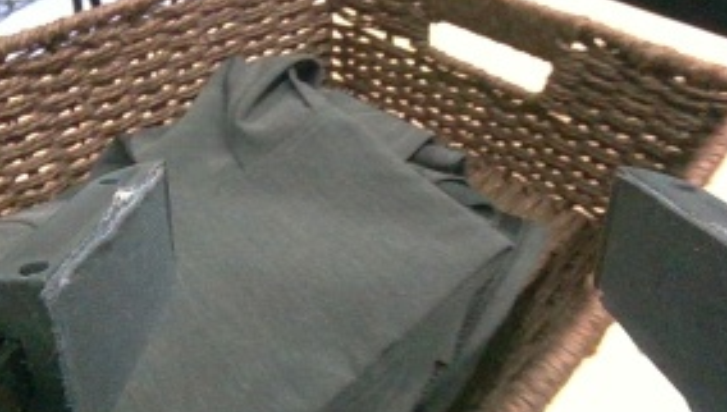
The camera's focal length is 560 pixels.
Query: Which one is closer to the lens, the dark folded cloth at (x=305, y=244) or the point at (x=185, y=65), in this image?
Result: Should be the dark folded cloth at (x=305, y=244).
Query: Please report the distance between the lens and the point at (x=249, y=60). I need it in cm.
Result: It's 36 cm away.
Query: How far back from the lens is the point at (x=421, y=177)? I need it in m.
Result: Its depth is about 0.28 m.
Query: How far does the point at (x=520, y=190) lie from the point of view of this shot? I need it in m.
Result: About 0.35 m.
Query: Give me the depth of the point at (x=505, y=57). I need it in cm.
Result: About 48 cm from the camera.
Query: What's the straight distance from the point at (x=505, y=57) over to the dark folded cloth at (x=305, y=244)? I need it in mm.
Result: Best guess: 307 mm.
